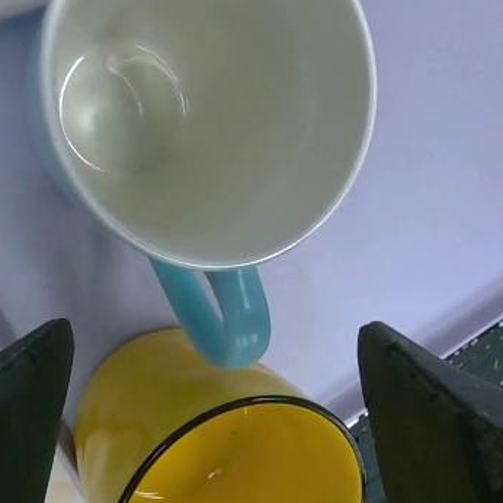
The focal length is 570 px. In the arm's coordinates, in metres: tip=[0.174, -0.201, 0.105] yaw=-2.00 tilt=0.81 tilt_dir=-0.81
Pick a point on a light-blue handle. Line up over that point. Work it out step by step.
Light-blue handle: at (242, 327)
Where the gripper would land: (177, 310)
Error right in the image ≈ 0.006 m
Error up in the image ≈ 0.003 m
Image right, in the arm's axes = (cos(yaw), sin(yaw)) = (cos(-2.00), sin(-2.00)) = (-0.416, -0.909)
Image up, in the arm's axes = (-sin(yaw), cos(yaw)) = (0.909, -0.416)
Move = error right × image right + error up × image up = 0.006 × (-0.416, -0.909) + 0.003 × (0.909, -0.416) = (0.000, -0.007) m
Target = tip + move = (0.174, -0.201) + (0.000, -0.007) = (0.174, -0.208) m
Length of the move = √(0.000² + (-0.007)²) = 0.007 m
Lined up before the move (within 0.02 m)? 0.007 < 0.02, so yes
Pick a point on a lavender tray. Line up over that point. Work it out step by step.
Lavender tray: at (468, 178)
Where the gripper would land: (177, 310)
Error right in the image ≈ 0.176 m
Error up in the image ≈ 0.043 m
Image right, in the arm's axes = (cos(yaw), sin(yaw)) = (cos(-2.00), sin(-2.00)) = (-0.416, -0.909)
Image up, in the arm's axes = (-sin(yaw), cos(yaw)) = (0.909, -0.416)
Move = error right × image right + error up × image up = 0.176 × (-0.416, -0.909) + 0.043 × (0.909, -0.416) = (-0.034, -0.178) m
Target = tip + move = (0.174, -0.201) + (-0.034, -0.178) = (0.140, -0.379) m
Length of the move = √((-0.034)² + (-0.178)²) = 0.181 m
Lined up before the move (within 0.02 m)? 0.181 ≥ 0.02, so no
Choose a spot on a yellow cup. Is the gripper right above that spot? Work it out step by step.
Yellow cup: at (221, 495)
Where the gripper would land: (177, 310)
Error right in the image ≈ 0.029 m
Error up in the image ≈ -0.090 m
Image right, in the arm's axes = (cos(yaw), sin(yaw)) = (cos(-2.00), sin(-2.00)) = (-0.416, -0.909)
Image up, in the arm's axes = (-sin(yaw), cos(yaw)) = (0.909, -0.416)
Move = error right × image right + error up × image up = 0.029 × (-0.416, -0.909) + (-0.090) × (0.909, -0.416) = (-0.094, 0.011) m
Target = tip + move = (0.174, -0.201) + (-0.094, 0.011) = (0.080, -0.190) m
Length of the move = √((-0.094)² + 0.011²) = 0.095 m
Lined up (within 0.02 m)? 0.095 ≥ 0.02, so no
